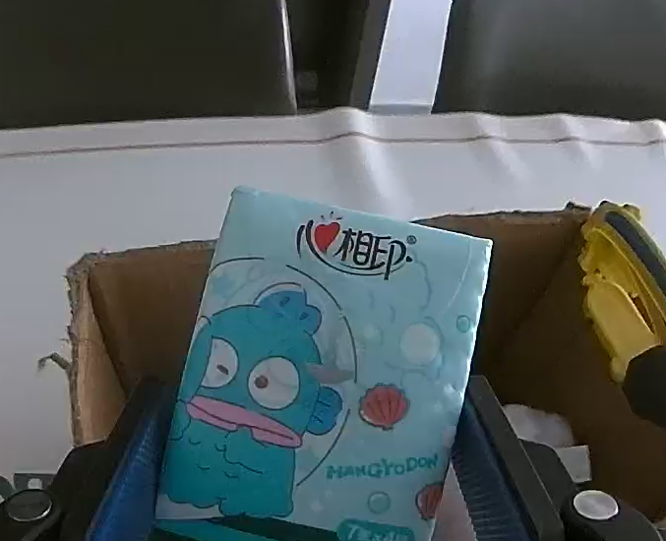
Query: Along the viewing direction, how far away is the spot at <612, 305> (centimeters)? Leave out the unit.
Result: 14.9
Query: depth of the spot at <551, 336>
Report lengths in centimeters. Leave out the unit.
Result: 31.2
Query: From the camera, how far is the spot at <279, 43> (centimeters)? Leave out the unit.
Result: 47.8
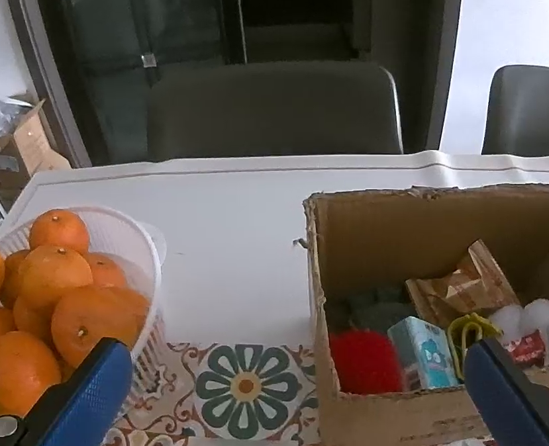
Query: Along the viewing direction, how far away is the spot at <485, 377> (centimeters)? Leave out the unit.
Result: 9.2
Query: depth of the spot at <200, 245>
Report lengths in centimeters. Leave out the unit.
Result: 46.6
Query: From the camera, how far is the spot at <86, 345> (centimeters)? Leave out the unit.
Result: 25.9
